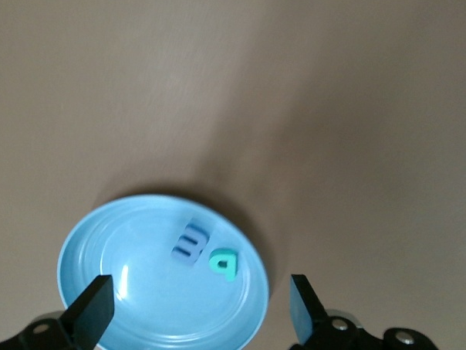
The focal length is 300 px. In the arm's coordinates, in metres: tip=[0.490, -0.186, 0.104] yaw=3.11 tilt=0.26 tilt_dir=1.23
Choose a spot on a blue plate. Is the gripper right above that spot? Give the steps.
Blue plate: at (119, 288)
Where the gripper would land: (216, 212)
Error right in the image: about -0.101 m
Error up in the image: about -0.095 m
Image right, in the arm's axes = (cos(yaw), sin(yaw)) = (cos(3.11), sin(3.11)) = (-1.000, 0.032)
Image up, in the arm's axes = (-sin(yaw), cos(yaw)) = (-0.032, -1.000)
Move = error right * image right + error up * image up = -0.101 * (-1.000, 0.032) + (-0.095) * (-0.032, -1.000) = (0.104, 0.092) m
Target = tip + move = (0.490, -0.186) + (0.104, 0.092) = (0.594, -0.094) m
Distance to move = sqrt(0.104^2 + 0.092^2) = 0.139 m
Lined up (within 0.02 m)? 0.139 >= 0.02, so no
